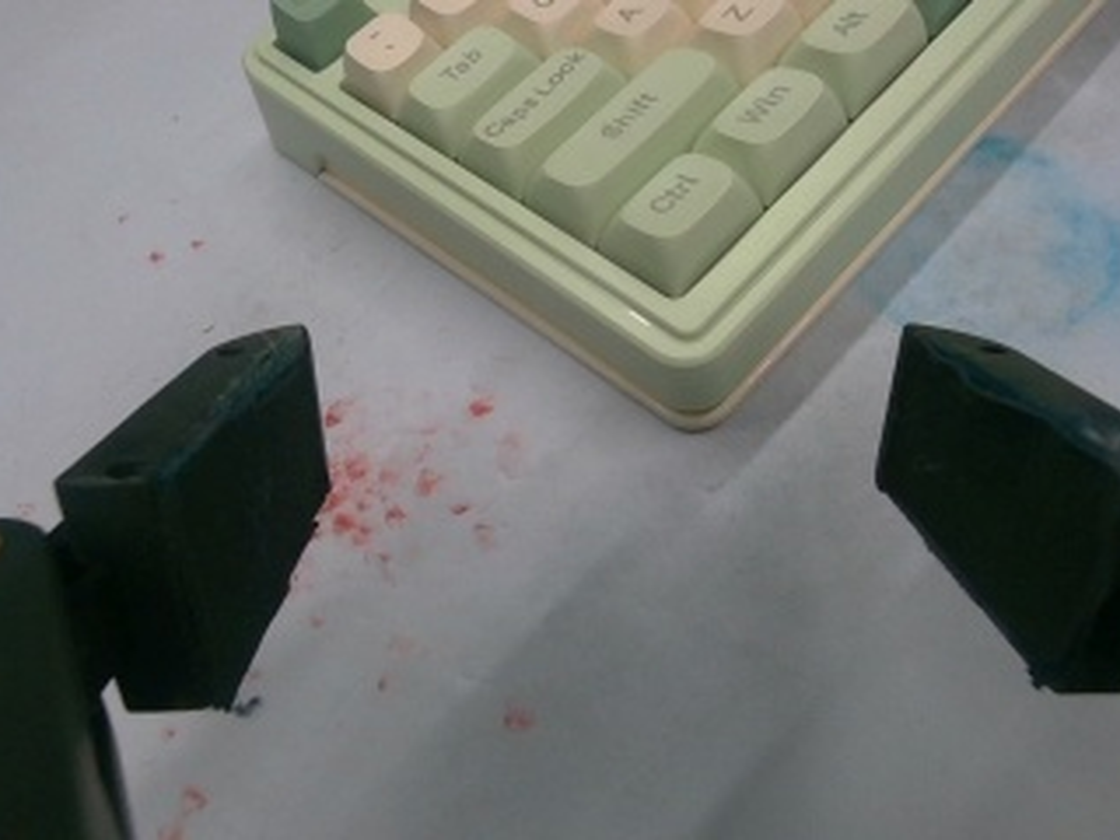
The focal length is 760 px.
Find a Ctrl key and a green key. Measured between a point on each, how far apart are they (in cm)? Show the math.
Ctrl key: at (691, 215), depth ~ 12.0 cm
Green key: at (642, 131), depth ~ 13.0 cm
Difference in the image plane ~ 1.8 cm
Depth difference = 13.0 - 12.0 = 1.0 cm
Distance = sqrt(difference in the image plane**2 + depth difference**2) = sqrt(1.8**2 + 1.0**2) = 2.1 cm
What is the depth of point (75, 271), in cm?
20.3
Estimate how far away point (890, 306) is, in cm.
13.6
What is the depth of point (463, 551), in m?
0.14
